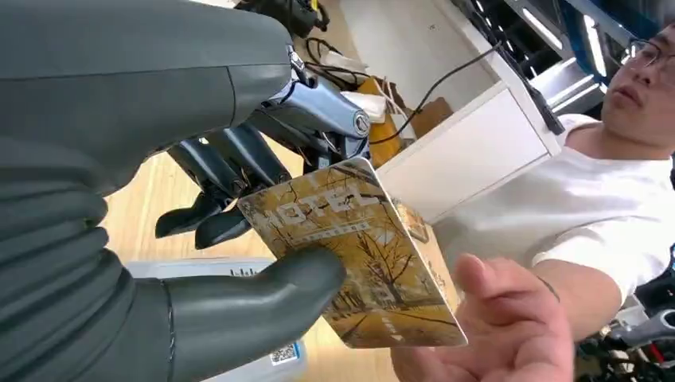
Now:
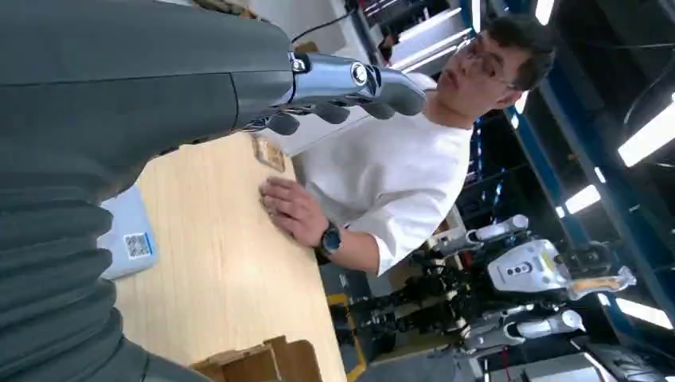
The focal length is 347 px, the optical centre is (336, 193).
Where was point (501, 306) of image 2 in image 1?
out of view
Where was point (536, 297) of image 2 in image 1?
out of view
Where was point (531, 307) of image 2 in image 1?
out of view
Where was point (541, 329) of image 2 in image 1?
out of view
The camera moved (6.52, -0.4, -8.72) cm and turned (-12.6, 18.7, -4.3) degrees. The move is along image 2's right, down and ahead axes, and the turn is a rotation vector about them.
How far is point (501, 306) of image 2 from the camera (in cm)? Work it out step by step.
Same point in image 1: out of view, so can't triangulate
Depth ~ 222.4 cm
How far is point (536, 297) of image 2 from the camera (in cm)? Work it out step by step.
Same point in image 1: out of view, so can't triangulate
Depth ~ 211.1 cm
